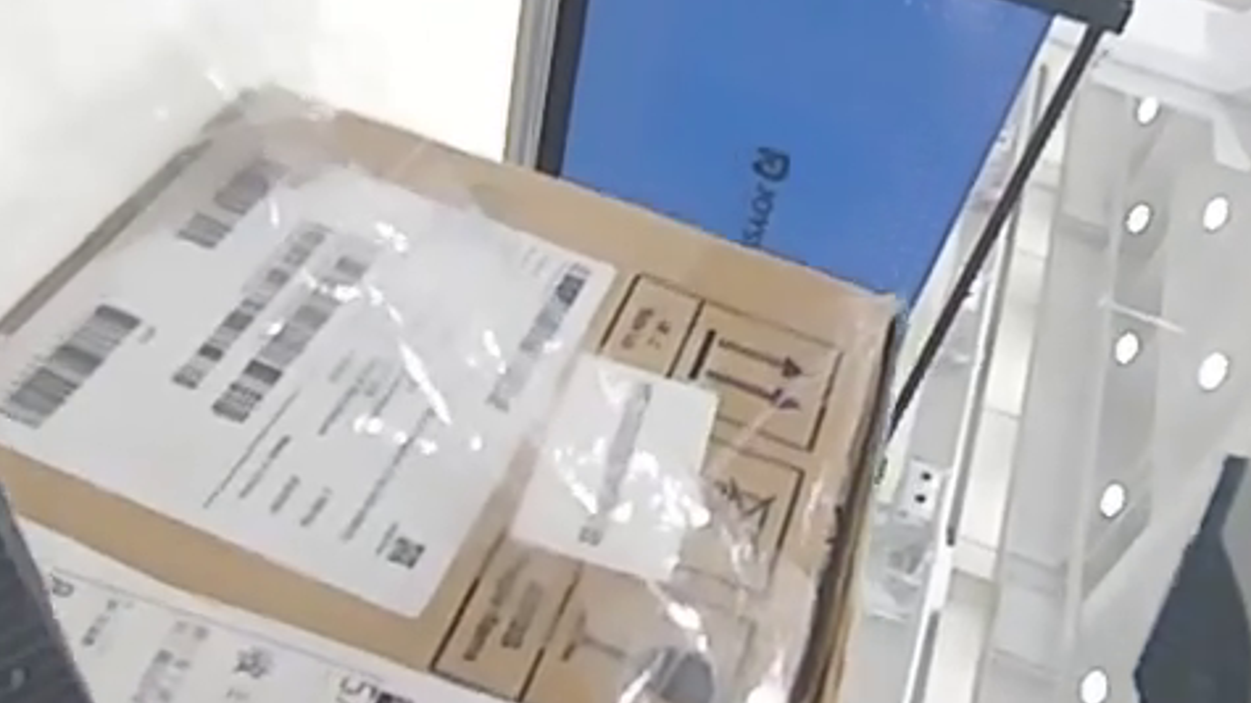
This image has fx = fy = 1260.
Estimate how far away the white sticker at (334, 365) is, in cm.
26.1
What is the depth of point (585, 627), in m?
0.213
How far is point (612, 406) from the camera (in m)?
0.250
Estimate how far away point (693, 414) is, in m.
0.251
